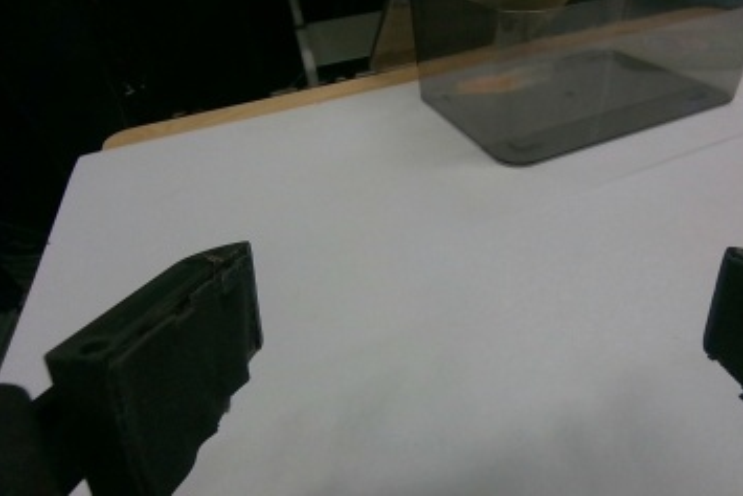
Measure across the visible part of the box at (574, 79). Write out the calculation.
Actual span ≈ 25.5 cm
Opposite edges: (419, 79), (739, 79)
Apparent span = 739 - 419 = 320 px
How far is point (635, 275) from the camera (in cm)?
22.7
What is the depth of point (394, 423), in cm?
17.5
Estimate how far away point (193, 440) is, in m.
0.07
